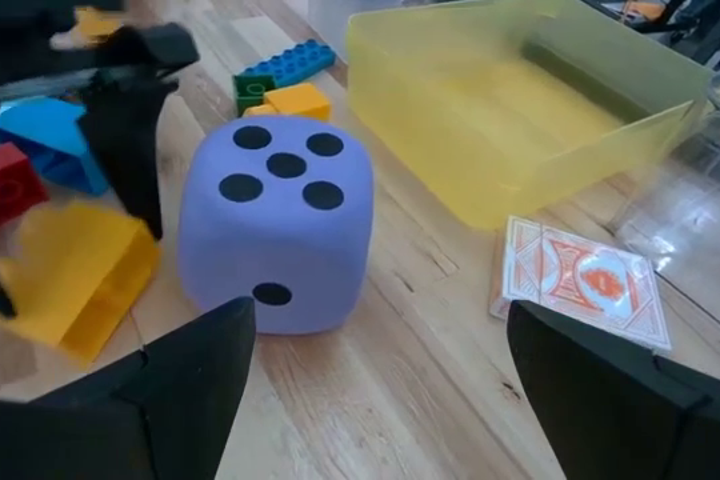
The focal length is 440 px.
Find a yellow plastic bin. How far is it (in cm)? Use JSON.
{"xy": [522, 99], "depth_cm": 40.8}
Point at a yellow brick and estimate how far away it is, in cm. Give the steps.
Location: (299, 99)
Edges: (266, 93), (329, 104)
Apparent size = √((329 - 266)² + (104 - 93)²) = 64 px
Physical size ≈ 4.5 cm
Distance = focal length × physical size / apparent size = 440 × 4.5 / 64 = 30.9 cm
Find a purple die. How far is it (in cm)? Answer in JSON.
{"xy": [276, 214], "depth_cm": 16.5}
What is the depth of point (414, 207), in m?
0.293
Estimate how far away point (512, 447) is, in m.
0.198
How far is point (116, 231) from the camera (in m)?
0.202
